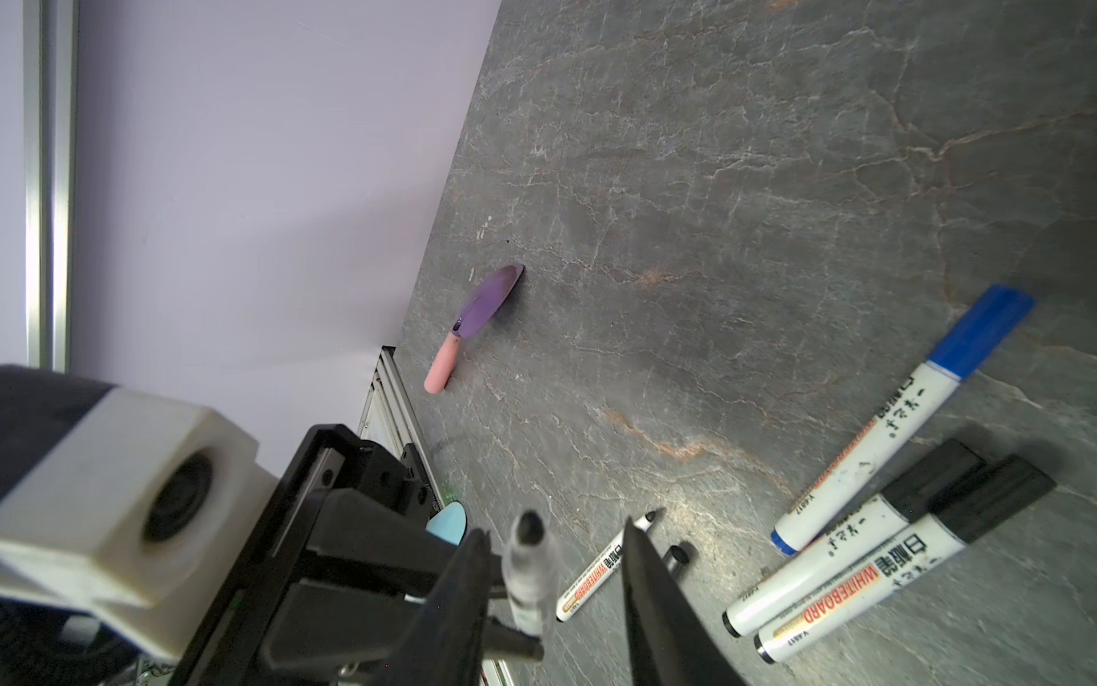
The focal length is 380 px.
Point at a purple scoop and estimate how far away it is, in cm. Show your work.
Position in the image: (493, 289)
Opposite edges: (457, 336), (514, 263)
Size in pixels = √((514 − 457)² + (336 − 263)²) = 93 px
Physical size ≈ 9.8 cm
Depth = focal length × physical size / size in pixels = 380 × 9.8 / 93 = 40.0 cm
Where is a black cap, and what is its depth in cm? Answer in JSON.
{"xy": [920, 491], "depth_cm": 15.5}
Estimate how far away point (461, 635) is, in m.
0.064
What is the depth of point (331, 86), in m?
0.482
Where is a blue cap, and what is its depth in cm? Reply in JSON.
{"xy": [1003, 306], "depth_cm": 14.4}
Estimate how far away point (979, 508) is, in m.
0.142
